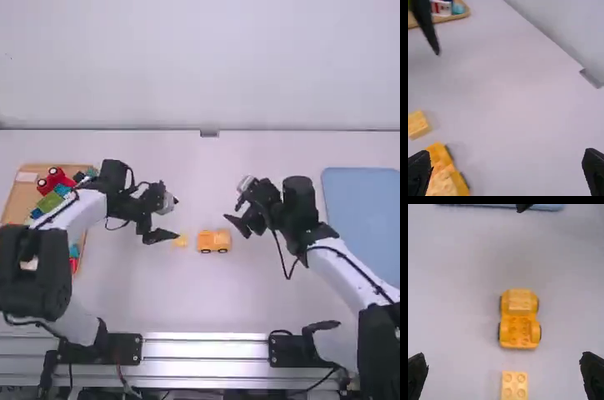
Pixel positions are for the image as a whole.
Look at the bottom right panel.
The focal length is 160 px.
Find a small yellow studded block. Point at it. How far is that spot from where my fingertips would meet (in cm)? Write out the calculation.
Where the fingertips would meet: at (504, 361), depth ≈ 9.5 cm
Small yellow studded block: at (515, 383), depth ≈ 19.2 cm
Forward = object depth - fingertip depth = 19.2 - 9.5 = 9.7 cm
Right of the fingertips ≈ 1.4 cm
Down from the fingertips ≈ 6.2 cm
Distance = √(forward² + right² + down²) = √(9.7² + 1.4² + 6.2²) = 11.6 cm
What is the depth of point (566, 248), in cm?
35.7
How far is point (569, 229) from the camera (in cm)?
39.5
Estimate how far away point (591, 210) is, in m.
0.444
